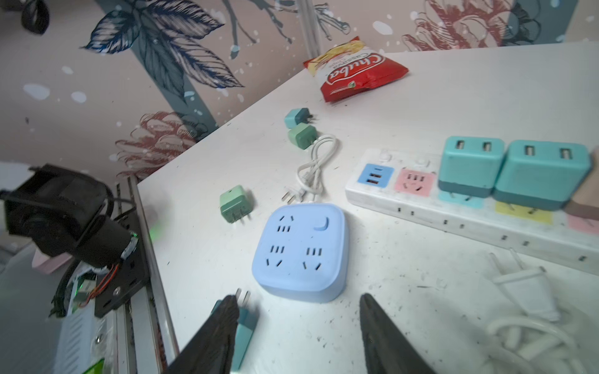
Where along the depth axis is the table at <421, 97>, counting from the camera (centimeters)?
38.9
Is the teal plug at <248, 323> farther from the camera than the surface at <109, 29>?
No.
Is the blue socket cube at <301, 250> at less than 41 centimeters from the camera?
Yes.
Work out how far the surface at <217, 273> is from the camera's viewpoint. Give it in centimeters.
26.9
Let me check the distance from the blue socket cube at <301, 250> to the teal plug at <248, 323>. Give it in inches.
3.2
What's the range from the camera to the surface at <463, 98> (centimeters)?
34.8
